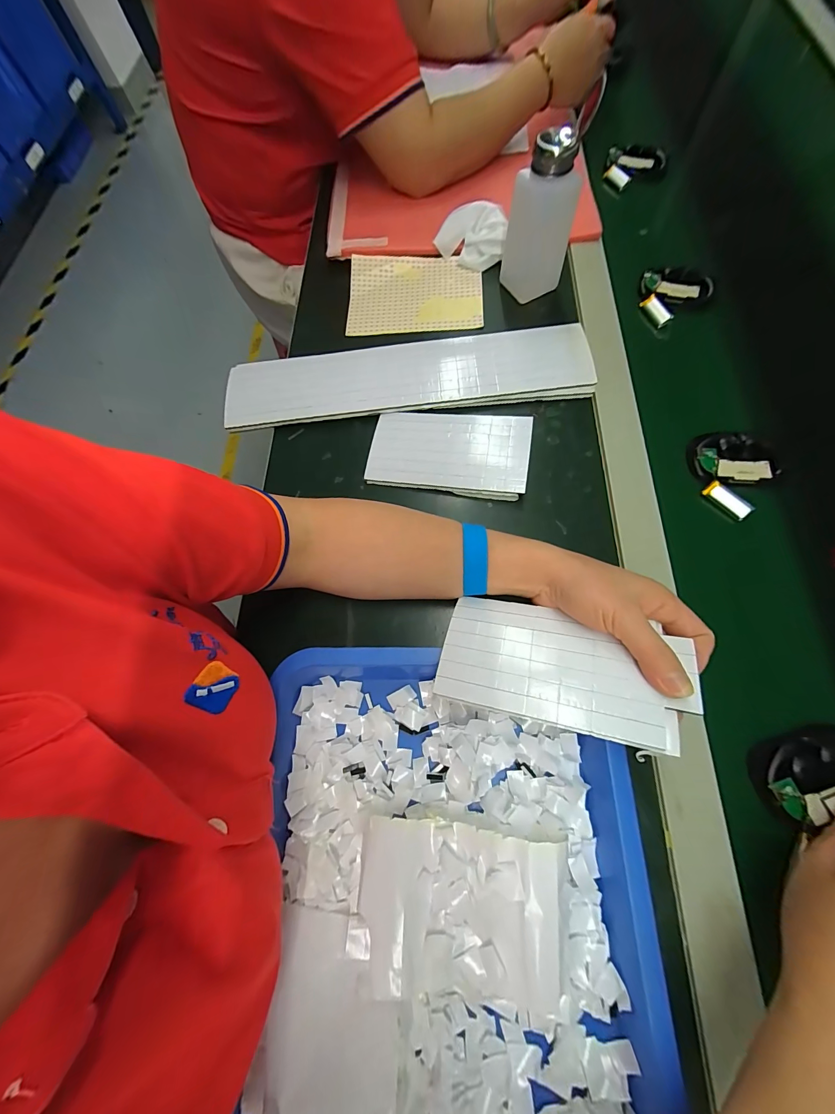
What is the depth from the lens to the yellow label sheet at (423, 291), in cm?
45.6
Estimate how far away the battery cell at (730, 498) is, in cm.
33.9
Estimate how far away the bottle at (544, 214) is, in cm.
37.9
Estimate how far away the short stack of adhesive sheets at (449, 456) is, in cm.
36.8
